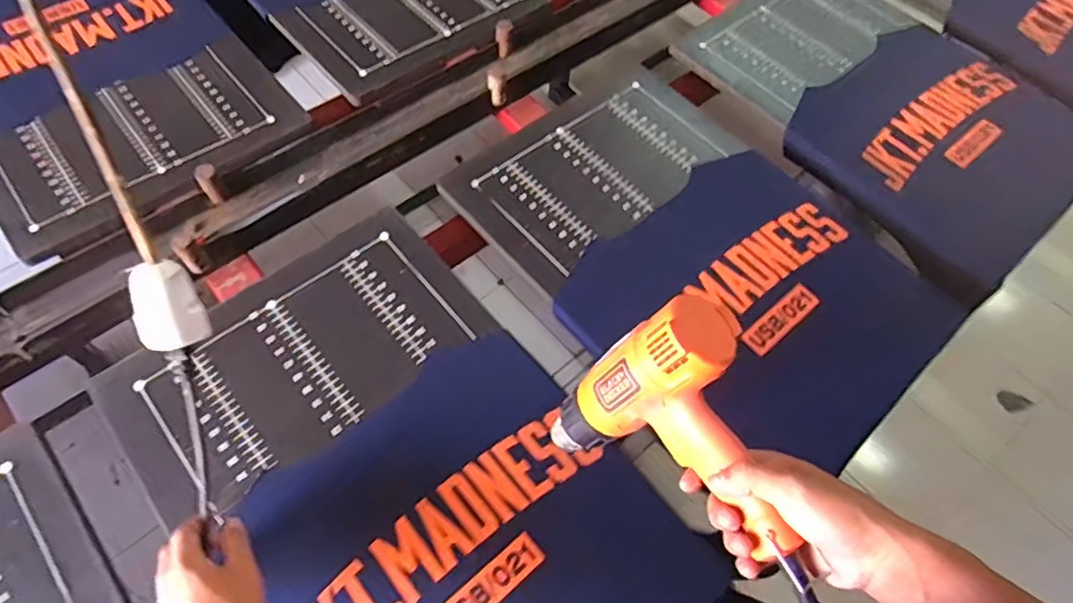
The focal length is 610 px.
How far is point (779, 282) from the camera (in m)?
0.757
